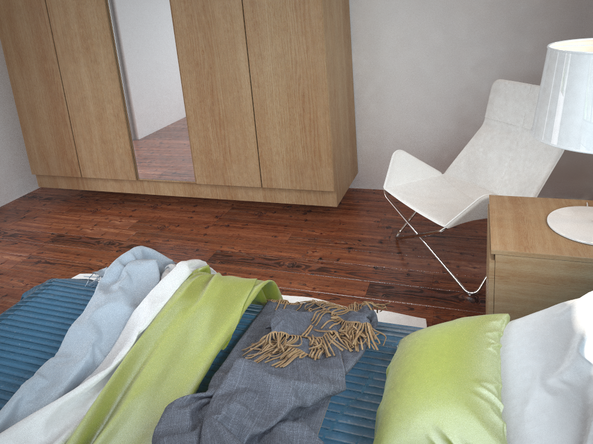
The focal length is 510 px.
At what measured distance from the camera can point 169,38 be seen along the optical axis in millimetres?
2791

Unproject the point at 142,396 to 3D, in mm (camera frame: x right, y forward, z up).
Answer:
(-385, 1378, -429)

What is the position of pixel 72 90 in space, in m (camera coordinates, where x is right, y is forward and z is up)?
(-1.43, 3.16, 0.83)

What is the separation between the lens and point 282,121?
9.09ft

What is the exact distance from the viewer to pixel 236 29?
2.62 meters

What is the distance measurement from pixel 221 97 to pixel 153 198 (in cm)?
110

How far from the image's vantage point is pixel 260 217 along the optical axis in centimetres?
318

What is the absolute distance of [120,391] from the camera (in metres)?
1.43

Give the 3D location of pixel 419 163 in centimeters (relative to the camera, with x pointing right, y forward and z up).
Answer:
(65, 268, 31)

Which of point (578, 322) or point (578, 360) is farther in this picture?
point (578, 322)

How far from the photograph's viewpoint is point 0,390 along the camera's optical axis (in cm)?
156

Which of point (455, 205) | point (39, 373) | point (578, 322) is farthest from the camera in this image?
point (455, 205)

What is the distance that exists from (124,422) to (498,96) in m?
2.20

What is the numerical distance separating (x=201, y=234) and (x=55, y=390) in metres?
1.62

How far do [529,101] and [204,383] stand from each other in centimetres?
191

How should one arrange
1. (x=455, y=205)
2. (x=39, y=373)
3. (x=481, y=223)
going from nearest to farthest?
(x=39, y=373) < (x=455, y=205) < (x=481, y=223)

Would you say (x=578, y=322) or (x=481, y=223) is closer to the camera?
(x=578, y=322)

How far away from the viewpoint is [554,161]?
224 centimetres

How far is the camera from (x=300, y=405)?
4.17 feet

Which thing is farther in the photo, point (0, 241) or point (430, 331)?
point (0, 241)

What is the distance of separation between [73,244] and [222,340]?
1.86 m

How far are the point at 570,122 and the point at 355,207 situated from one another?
6.00 ft

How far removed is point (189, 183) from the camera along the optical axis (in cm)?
320
